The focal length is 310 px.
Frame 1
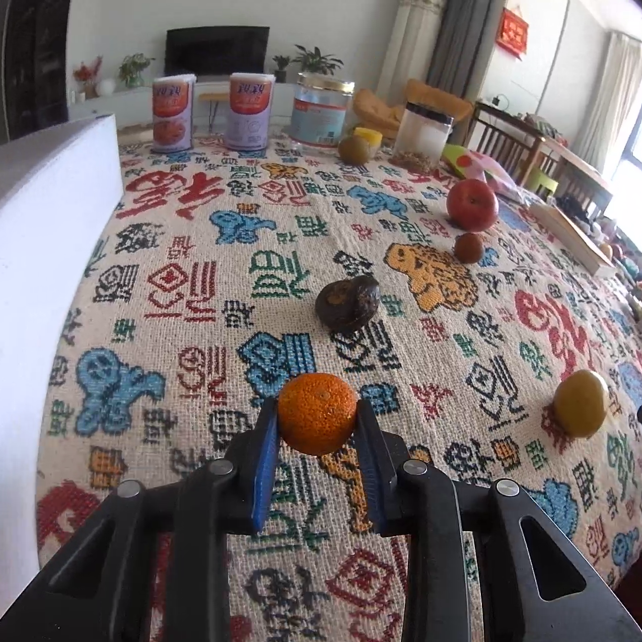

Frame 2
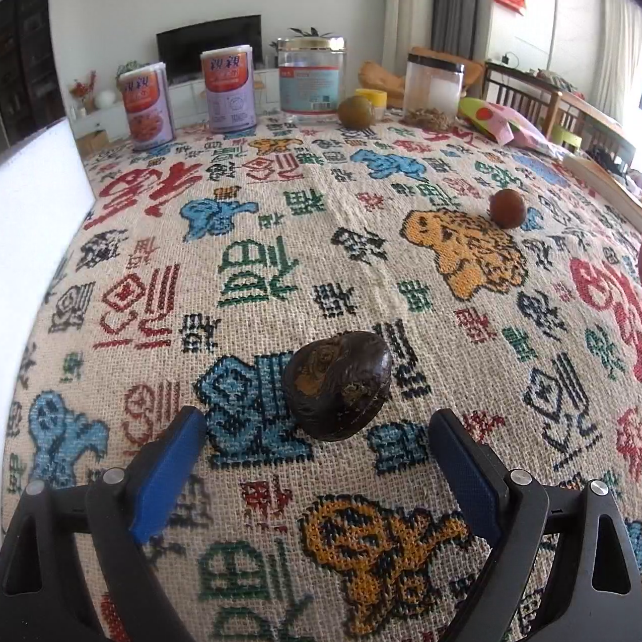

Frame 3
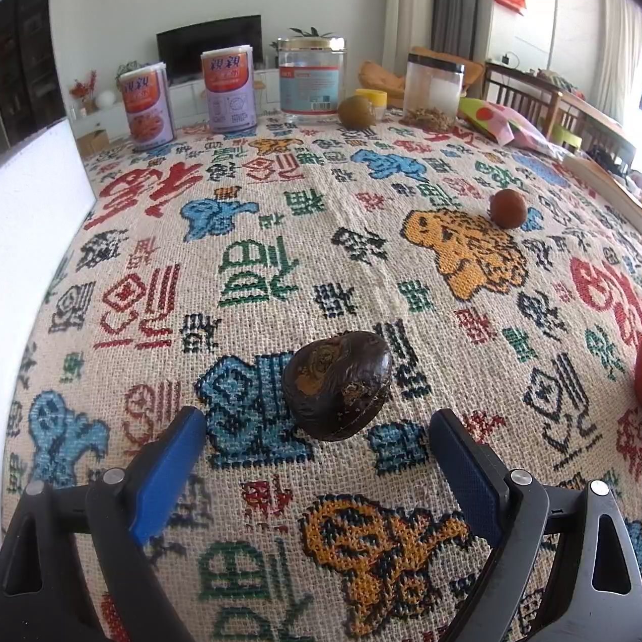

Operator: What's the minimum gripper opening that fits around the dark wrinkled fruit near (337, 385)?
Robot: 0.038 metres
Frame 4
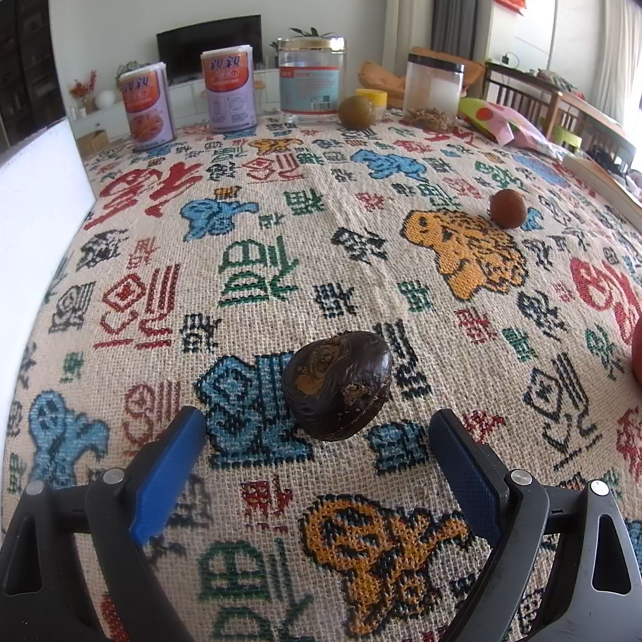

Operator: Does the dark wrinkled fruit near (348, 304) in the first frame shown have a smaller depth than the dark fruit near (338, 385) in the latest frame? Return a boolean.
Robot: false
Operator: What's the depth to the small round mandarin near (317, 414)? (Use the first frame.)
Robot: 0.107 metres
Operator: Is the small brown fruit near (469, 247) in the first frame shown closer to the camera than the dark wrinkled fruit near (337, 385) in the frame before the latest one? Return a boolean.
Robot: false
